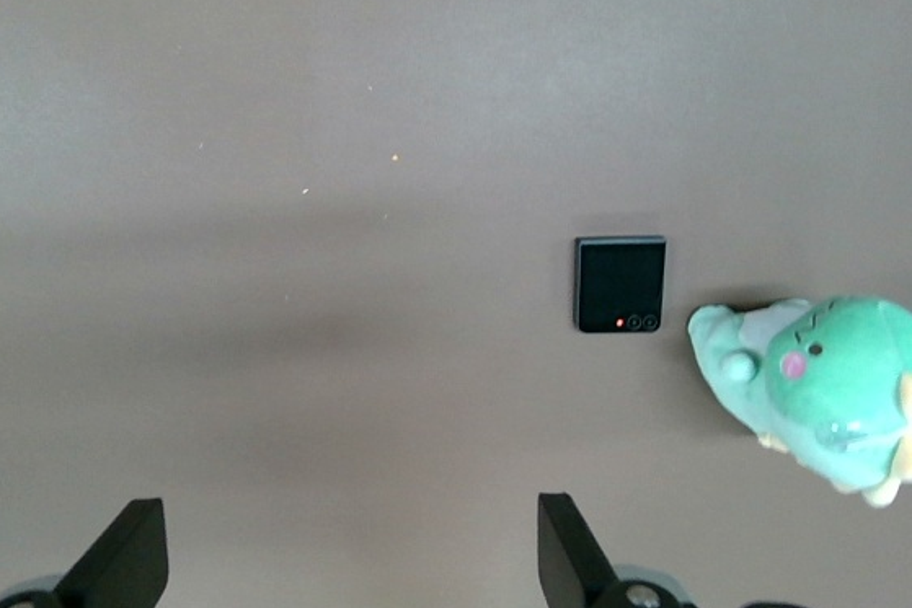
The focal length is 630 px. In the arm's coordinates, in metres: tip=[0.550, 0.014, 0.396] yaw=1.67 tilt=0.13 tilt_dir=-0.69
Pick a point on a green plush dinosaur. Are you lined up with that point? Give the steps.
Green plush dinosaur: at (816, 377)
Spot straight below the gripper: (420, 251)
Offset right in the picture: about 0.256 m
Offset up in the picture: about -0.053 m
Picture right, in the arm's axes = (cos(yaw), sin(yaw)) = (cos(1.67), sin(1.67)) = (-0.099, 0.995)
Picture up, in the arm's axes = (-sin(yaw), cos(yaw)) = (-0.995, -0.099)
Move = offset right * picture right + offset up * picture up = 0.256 * (-0.099, 0.995) + (-0.053) * (-0.995, -0.099) = (0.027, 0.260) m
Target = tip + move = (0.550, 0.014) + (0.027, 0.260) = (0.577, 0.274) m
Length of the move = sqrt(0.027^2 + 0.260^2) = 0.261 m
Lined up (within 0.02 m)? 0.261 >= 0.02, so no
